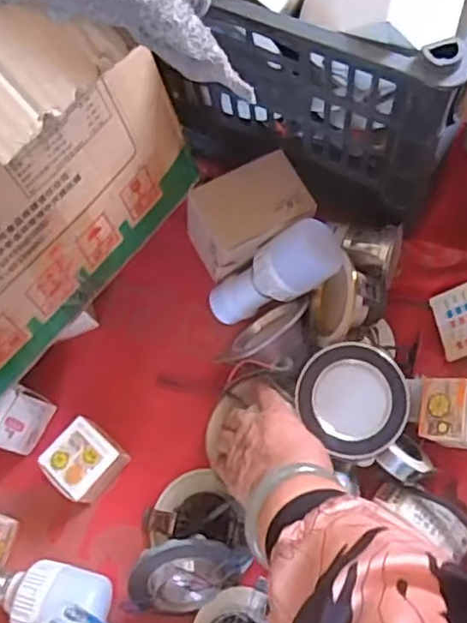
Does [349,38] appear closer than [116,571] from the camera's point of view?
Yes

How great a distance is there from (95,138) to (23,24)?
14.7 cm

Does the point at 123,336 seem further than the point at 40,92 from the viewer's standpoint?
Yes

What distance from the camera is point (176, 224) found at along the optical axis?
2.362ft

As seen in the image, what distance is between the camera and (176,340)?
68.7 centimetres

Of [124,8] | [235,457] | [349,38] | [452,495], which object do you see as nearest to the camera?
[124,8]

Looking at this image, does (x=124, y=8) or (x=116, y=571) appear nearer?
(x=124, y=8)

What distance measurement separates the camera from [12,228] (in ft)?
1.488

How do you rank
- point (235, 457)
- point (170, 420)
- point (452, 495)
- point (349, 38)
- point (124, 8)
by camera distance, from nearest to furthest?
point (124, 8) < point (349, 38) < point (235, 457) < point (452, 495) < point (170, 420)

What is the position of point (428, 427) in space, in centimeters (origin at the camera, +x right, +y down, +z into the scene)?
(17.4, 10.1, 58.3)

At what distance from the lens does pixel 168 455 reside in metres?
0.645

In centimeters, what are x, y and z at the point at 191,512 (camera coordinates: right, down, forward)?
(-3.5, 17.2, 59.1)

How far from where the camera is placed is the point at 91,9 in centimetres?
33.0

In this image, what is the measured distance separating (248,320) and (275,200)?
129 mm

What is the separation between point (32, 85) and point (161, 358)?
0.386 meters

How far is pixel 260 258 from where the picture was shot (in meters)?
0.597

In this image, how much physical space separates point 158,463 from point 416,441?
0.244m

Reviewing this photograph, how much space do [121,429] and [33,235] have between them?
0.254 m

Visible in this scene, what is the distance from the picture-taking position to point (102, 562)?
0.630 metres

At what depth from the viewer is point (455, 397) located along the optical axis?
0.575 metres

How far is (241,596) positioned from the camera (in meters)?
0.586

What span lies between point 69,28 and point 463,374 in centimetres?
46.7

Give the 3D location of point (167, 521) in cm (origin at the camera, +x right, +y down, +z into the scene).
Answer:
(-5.8, 18.6, 61.8)
